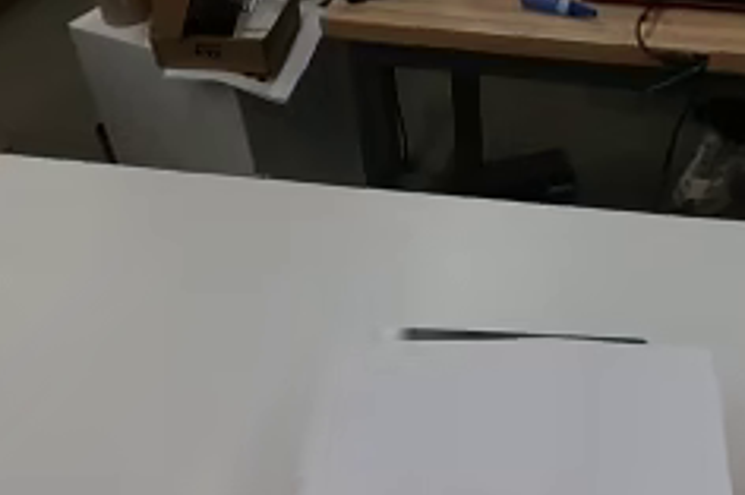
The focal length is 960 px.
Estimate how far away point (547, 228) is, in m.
0.791
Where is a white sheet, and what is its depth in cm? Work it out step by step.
Pixel: (516, 487)
Endpoints: (304, 483), (730, 483)
Span in the image = 730 - 304 = 426 px
True span ≈ 21.4 cm
Distance from the camera = focal length · true span / span in the image = 960 · 21.4 / 426 = 48.2 cm
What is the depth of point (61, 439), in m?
0.654
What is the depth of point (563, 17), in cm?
132.4
